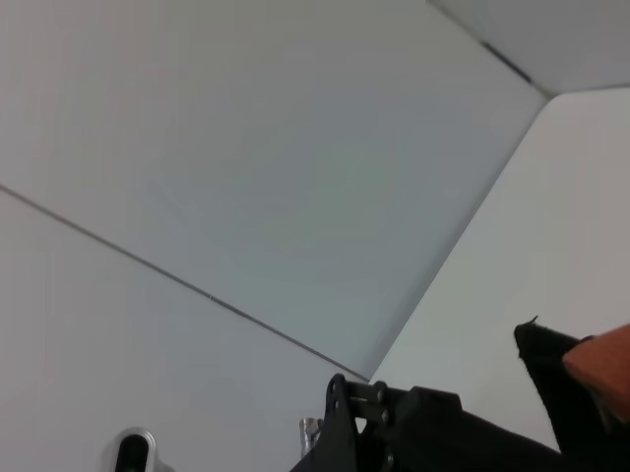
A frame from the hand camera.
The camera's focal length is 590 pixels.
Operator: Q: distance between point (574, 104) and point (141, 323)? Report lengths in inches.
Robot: 20in
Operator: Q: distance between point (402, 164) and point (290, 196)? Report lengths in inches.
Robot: 5in
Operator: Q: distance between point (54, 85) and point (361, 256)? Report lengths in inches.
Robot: 14in
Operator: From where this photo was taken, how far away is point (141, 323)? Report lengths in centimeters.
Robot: 61cm
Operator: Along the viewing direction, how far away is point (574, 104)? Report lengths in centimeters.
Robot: 64cm
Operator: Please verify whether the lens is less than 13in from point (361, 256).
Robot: no
